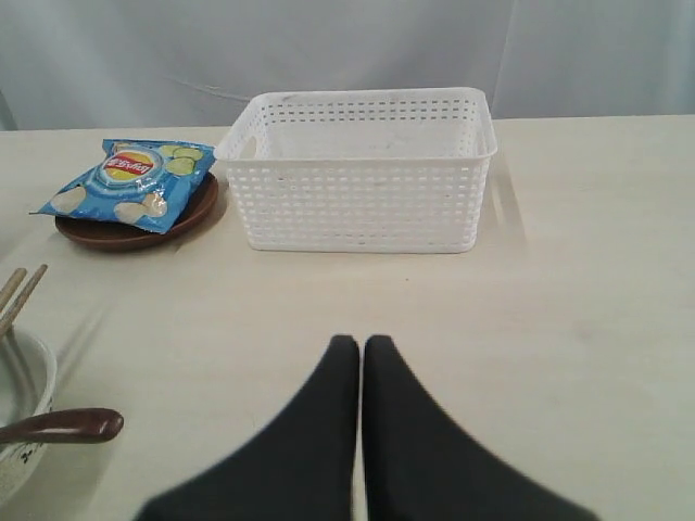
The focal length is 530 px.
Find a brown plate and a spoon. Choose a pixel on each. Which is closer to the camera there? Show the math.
Brown plate: pixel (92, 233), depth ≈ 47.9 cm
Spoon: pixel (71, 426), depth ≈ 23.0 cm
Compare the depths: 23.0 < 47.9
Answer: spoon
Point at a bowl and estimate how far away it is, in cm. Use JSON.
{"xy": [27, 363], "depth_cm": 32.0}
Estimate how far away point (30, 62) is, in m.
1.022
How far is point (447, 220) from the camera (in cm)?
41.9
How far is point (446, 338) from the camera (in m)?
0.361
